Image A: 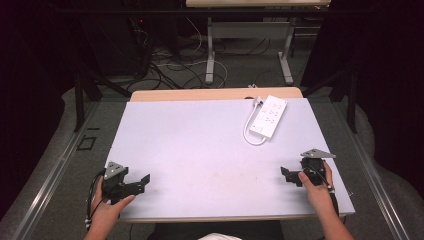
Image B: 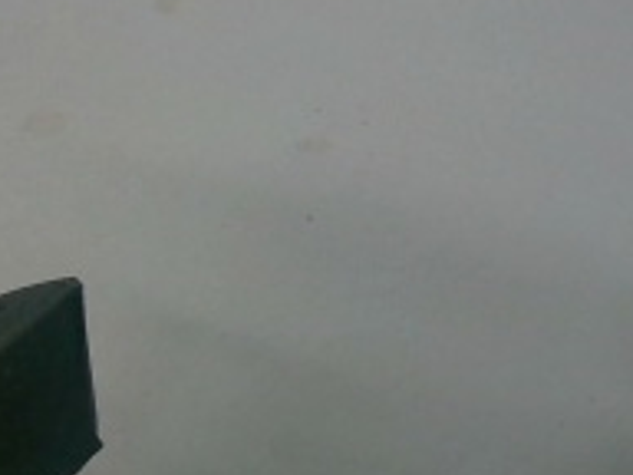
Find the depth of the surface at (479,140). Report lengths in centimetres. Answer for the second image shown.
14.6
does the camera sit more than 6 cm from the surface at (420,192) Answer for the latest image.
Yes
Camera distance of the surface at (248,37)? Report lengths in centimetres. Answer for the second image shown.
16.8
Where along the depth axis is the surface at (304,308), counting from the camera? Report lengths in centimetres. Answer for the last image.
12.9
